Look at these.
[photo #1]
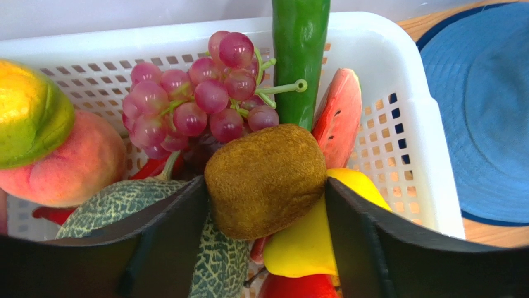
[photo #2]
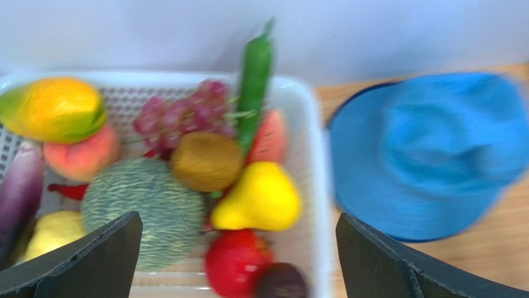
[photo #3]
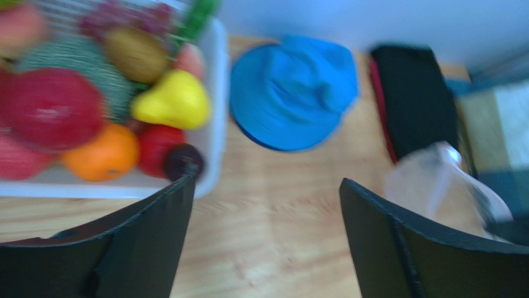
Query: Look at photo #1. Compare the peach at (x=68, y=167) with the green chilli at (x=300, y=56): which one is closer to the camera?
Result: The green chilli
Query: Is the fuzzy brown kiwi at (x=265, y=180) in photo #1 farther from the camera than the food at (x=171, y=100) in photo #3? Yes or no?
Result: No
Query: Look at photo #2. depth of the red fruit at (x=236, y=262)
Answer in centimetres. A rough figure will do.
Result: 34 cm
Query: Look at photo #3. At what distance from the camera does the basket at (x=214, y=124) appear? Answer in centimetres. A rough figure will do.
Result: 35 cm
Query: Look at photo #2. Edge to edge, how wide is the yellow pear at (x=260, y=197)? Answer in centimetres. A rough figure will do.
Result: 7 cm
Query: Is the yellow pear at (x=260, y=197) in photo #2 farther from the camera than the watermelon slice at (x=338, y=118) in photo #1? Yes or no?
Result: Yes
